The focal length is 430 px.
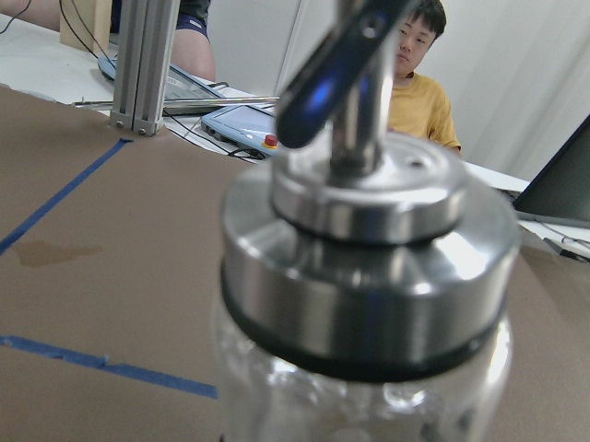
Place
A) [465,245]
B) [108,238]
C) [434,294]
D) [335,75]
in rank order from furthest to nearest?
1. [108,238]
2. [465,245]
3. [434,294]
4. [335,75]

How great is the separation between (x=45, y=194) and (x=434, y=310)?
0.408m

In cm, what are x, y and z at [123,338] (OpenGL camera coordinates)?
(-13.3, -9.2, -32.9)

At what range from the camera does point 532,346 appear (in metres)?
0.475

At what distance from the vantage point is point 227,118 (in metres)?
0.968

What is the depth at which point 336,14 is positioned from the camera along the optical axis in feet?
0.559

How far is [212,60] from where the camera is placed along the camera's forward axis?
143.0 centimetres

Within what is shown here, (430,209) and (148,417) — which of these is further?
(148,417)

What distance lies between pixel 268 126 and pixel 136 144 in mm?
457

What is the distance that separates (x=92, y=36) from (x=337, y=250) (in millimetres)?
1202

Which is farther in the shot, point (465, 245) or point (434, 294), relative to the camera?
point (465, 245)

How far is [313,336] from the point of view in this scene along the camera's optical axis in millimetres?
215

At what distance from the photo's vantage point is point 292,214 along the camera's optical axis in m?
0.231

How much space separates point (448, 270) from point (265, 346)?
10.9 cm

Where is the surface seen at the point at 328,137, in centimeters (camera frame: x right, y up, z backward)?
(1.9, 4.9, -25.6)

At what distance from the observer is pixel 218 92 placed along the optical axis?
115.3 cm

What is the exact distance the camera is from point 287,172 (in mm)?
241

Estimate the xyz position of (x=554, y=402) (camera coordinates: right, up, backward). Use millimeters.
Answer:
(249, -177, -408)

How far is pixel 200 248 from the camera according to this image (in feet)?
1.470

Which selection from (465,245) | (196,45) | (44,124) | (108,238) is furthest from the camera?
(196,45)

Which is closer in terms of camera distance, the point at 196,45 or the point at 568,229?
the point at 568,229

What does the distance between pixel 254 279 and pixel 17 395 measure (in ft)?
0.595

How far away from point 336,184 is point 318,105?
0.068 m
